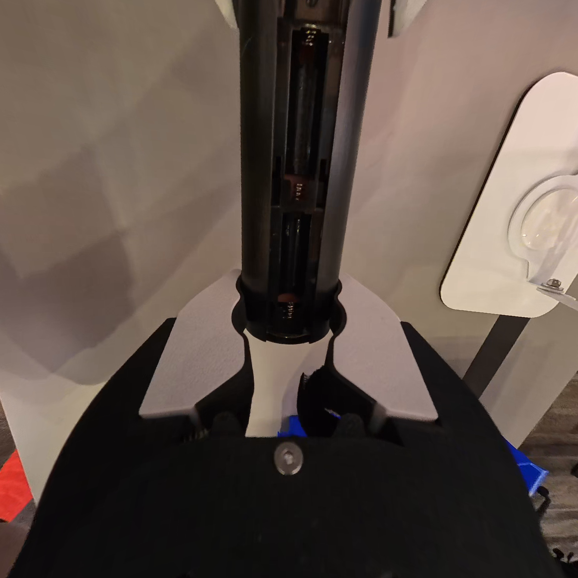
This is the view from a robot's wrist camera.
The surface at <340, 401> is it farther from camera than the surface at <417, 22>?
=> No
Judging from the image, how far is the surface at <69, 100> from the surface at <357, 95>? Measure in cm. Just the number.
=> 22
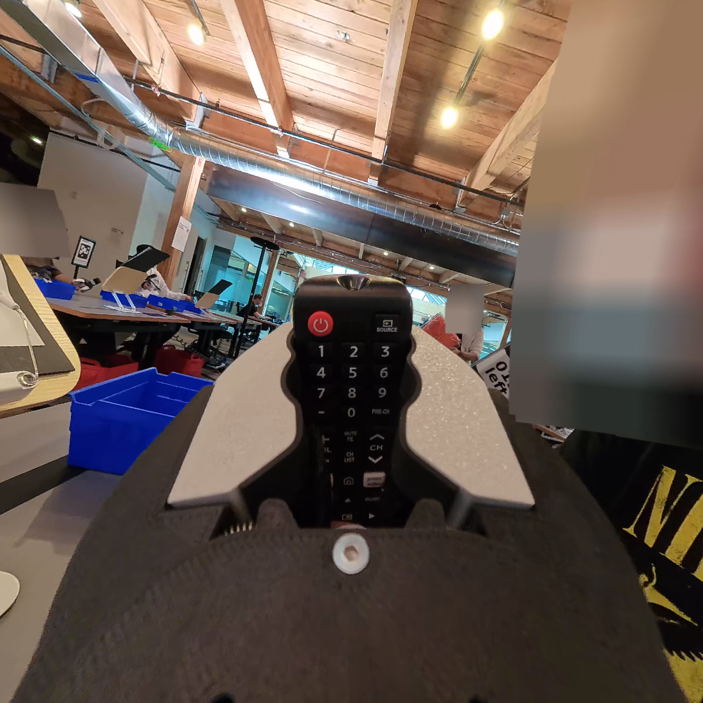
The surface at <88, 352> is it farther from camera than the surface at <90, 28>?
=> No
Judging from the image, how far is the surface at <90, 28> from the surface at <88, 352>? Measure in cm. Just the number.
=> 373
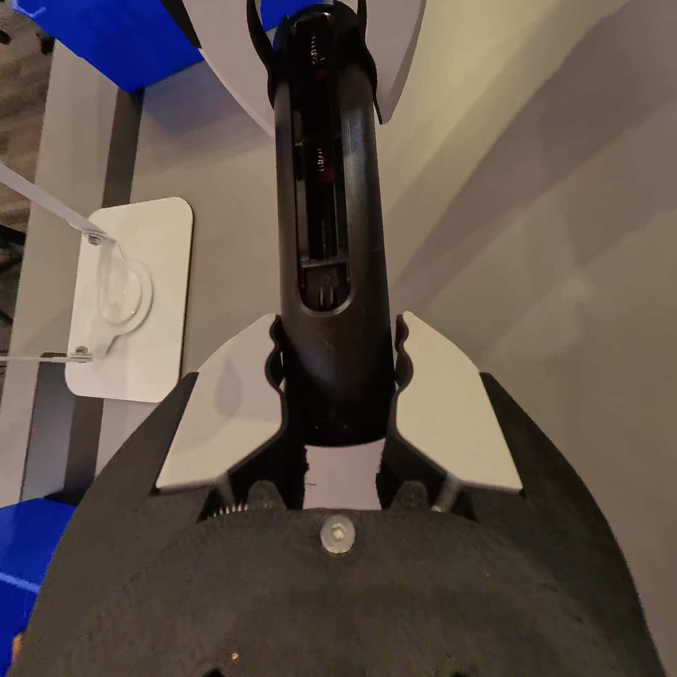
The surface at <66, 513> is it farther from camera than the surface at <606, 58>?
=> Yes
Judging from the image, how far is the surface at <412, 50> from the surface at <65, 505>? Measure in cm. Just the number.
=> 50
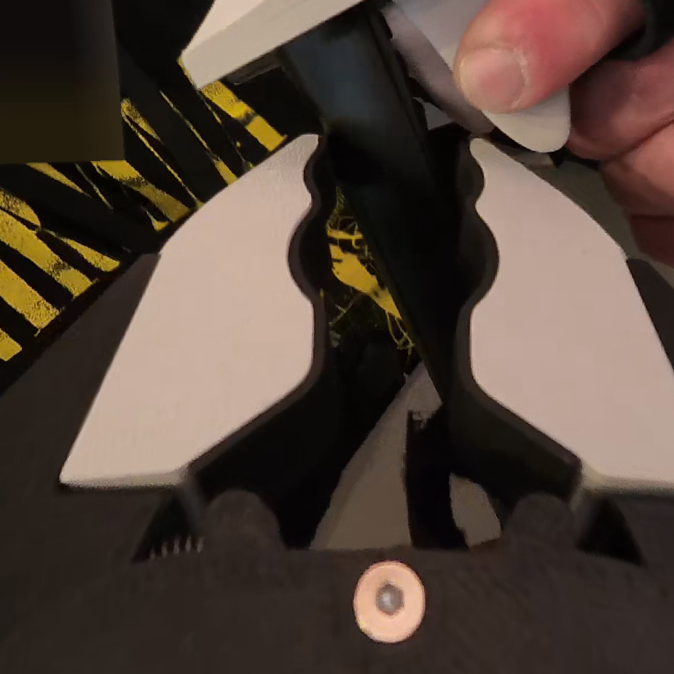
The surface at <527, 387> is it farther from camera than the surface at <396, 50>?
=> No
Judging from the image, how far is the surface at <527, 387> from the surface at <636, 213>? Measure in cm. Just the number.
=> 10
